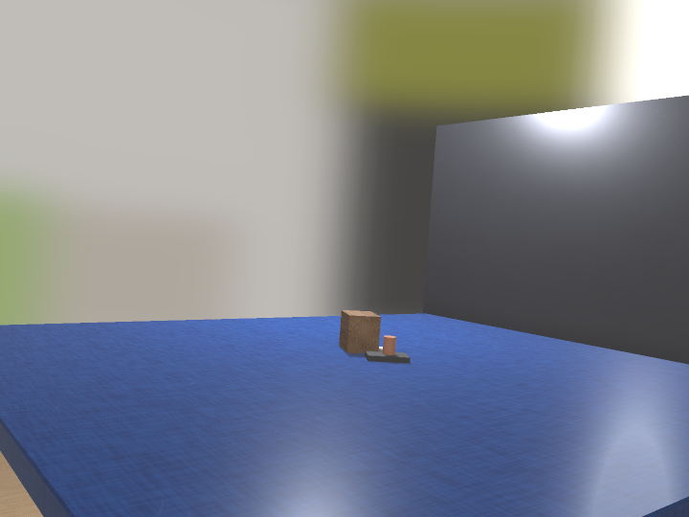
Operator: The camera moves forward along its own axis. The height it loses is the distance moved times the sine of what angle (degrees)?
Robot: 2°.
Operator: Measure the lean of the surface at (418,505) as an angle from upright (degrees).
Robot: 90°.
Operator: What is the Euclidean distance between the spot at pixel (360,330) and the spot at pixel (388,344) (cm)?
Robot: 7 centimetres.
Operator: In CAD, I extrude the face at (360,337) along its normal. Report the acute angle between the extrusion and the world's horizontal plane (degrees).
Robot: 0°.
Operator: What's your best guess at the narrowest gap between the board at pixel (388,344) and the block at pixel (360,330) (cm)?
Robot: 3 centimetres.
